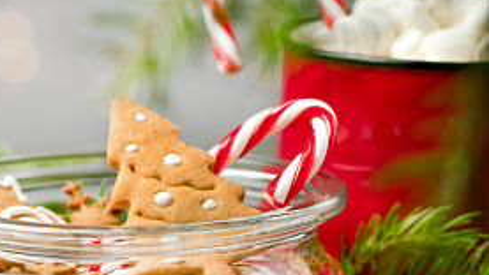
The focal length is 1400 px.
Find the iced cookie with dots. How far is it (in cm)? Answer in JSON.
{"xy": [165, 173], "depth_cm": 44.0}
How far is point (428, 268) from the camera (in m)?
0.473
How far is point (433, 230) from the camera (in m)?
0.456
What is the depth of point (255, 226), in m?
0.413
